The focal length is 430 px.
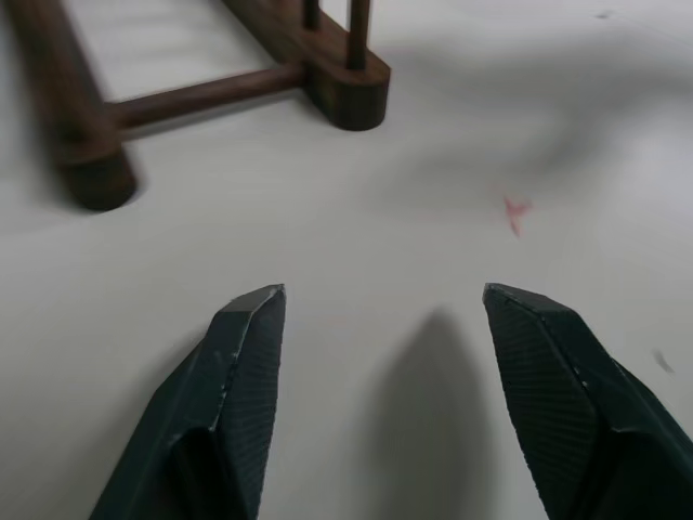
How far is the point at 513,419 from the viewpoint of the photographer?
0.093 metres

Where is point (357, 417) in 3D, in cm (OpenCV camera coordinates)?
(0.2, 3.6, 9.8)

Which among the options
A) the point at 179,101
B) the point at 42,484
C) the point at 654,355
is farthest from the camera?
the point at 179,101

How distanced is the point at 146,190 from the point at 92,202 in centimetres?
1.7

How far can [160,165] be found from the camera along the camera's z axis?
0.498 feet

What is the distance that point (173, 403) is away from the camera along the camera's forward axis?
0.063 m

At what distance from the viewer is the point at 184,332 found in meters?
0.108

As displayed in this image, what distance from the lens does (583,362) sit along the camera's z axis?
6.7 cm

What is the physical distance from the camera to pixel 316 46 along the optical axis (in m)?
0.180

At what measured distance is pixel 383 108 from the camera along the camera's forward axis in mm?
173

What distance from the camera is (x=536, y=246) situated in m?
0.138

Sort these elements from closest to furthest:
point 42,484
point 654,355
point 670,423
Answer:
point 670,423 → point 42,484 → point 654,355

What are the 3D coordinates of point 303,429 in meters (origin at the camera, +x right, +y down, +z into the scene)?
(-0.010, 0.037, 0.095)

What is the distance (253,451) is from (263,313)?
0.028 meters

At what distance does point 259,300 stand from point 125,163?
76 mm

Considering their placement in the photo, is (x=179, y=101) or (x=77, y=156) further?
(x=179, y=101)

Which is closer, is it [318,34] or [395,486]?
[395,486]

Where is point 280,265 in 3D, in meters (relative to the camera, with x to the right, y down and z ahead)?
(-0.019, 0.001, 0.124)

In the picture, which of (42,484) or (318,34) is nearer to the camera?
(42,484)

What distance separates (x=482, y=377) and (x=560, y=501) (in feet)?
0.128

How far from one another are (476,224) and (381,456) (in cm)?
8.2

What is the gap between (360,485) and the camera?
8.9 centimetres

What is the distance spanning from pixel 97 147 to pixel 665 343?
173 mm
